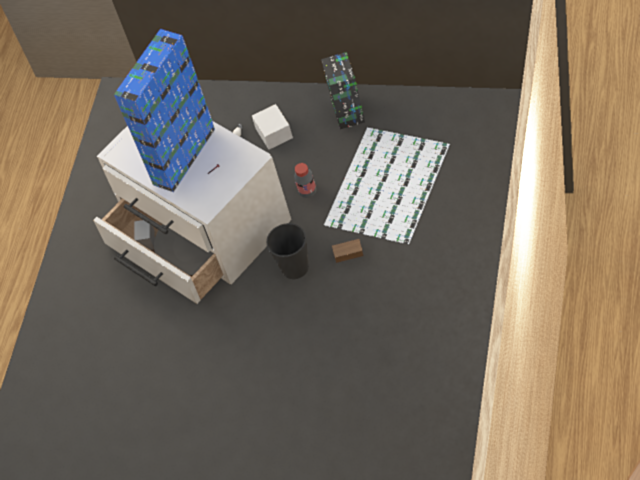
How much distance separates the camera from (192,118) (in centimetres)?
328.3

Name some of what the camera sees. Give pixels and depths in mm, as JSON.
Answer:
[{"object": "bottle", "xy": [304, 181], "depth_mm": 3496}, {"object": "box", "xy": [165, 110], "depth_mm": 3168}]

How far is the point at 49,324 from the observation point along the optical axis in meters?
3.462

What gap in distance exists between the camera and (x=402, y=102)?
3.663 m

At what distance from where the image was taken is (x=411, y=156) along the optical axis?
356.5 cm

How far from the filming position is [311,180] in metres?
3.508

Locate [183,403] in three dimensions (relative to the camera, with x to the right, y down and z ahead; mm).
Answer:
(-299, 358, 3284)

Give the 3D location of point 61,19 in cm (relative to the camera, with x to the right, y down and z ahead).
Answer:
(-80.0, -68.2, 463.5)

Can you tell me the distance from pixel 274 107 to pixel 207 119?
34.2cm

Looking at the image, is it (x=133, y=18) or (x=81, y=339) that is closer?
(x=81, y=339)

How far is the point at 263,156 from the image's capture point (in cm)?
332.6

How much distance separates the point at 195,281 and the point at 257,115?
505 mm

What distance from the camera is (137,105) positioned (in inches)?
120.57

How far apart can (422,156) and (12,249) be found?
5.036ft

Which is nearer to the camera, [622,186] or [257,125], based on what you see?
[257,125]

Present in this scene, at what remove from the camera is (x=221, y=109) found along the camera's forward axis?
3.746 meters

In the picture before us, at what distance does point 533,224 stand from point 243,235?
0.665 meters

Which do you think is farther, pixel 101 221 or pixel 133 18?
pixel 133 18
